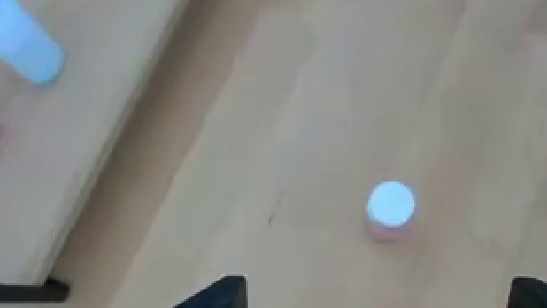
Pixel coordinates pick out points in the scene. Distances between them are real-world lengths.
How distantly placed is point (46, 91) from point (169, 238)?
0.410 ft

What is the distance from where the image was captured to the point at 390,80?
0.42 meters

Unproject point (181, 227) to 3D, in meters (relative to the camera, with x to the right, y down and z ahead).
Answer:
(-0.063, 0.052, 0.402)

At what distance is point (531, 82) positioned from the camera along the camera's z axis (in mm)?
409

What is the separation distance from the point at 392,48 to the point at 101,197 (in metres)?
0.24

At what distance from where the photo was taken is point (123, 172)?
42.0cm

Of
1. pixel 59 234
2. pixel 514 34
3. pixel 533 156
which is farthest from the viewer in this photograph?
pixel 514 34

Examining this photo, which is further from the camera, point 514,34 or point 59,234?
point 514,34

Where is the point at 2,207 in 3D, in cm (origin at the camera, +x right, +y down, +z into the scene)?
(-16.9, 3.5, 37.2)

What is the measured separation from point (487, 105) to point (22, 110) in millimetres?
318

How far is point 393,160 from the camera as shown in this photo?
1.316 feet

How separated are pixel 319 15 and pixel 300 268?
0.19 meters

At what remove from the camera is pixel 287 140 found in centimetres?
41.4

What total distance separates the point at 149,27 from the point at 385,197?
0.20 meters

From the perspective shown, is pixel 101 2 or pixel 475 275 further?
pixel 101 2

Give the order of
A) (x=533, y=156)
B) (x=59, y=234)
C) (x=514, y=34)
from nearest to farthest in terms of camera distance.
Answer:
1. (x=59, y=234)
2. (x=533, y=156)
3. (x=514, y=34)

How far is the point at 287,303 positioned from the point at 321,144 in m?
0.12

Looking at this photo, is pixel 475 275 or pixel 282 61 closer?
pixel 475 275

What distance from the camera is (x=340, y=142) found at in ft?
1.34

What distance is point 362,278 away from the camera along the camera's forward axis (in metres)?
0.38

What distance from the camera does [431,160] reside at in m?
0.40

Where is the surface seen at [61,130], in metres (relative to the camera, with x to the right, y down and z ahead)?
(-0.136, -0.014, 0.386)

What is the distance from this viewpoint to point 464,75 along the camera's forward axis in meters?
0.42
